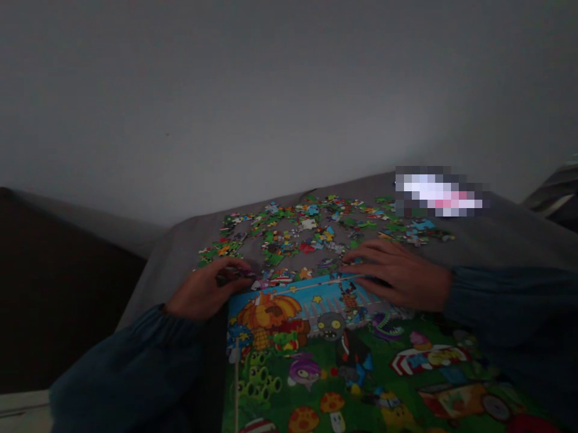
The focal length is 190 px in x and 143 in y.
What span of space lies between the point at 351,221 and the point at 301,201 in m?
0.137

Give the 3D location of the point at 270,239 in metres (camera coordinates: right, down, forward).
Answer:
(-0.037, 0.061, 0.381)

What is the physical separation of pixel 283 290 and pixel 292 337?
0.247 feet

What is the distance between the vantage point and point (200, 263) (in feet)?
1.224

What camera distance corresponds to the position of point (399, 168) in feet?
1.400

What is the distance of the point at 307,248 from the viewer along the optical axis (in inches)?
13.70

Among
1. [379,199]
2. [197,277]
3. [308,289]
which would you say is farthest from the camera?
[379,199]

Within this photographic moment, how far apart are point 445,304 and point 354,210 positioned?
0.826 ft

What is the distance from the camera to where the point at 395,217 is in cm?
36.1

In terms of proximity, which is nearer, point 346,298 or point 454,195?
point 346,298

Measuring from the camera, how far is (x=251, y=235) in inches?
15.76

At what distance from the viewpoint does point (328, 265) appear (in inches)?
12.27

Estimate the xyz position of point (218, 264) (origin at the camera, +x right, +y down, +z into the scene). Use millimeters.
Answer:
(-100, 91, 276)

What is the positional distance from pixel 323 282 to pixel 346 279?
0.110 feet

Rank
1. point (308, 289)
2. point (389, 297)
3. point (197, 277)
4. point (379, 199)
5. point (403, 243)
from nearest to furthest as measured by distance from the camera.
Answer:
point (389, 297) → point (197, 277) → point (308, 289) → point (403, 243) → point (379, 199)

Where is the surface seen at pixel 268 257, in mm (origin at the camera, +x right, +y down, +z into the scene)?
(-37, 100, 352)

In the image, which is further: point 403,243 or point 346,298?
point 403,243

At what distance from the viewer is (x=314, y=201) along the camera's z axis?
448 millimetres

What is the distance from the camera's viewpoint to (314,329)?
240mm

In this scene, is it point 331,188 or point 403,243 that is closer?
point 403,243

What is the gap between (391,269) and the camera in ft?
0.724

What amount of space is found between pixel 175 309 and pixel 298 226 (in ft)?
0.833

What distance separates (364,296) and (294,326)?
0.106 meters
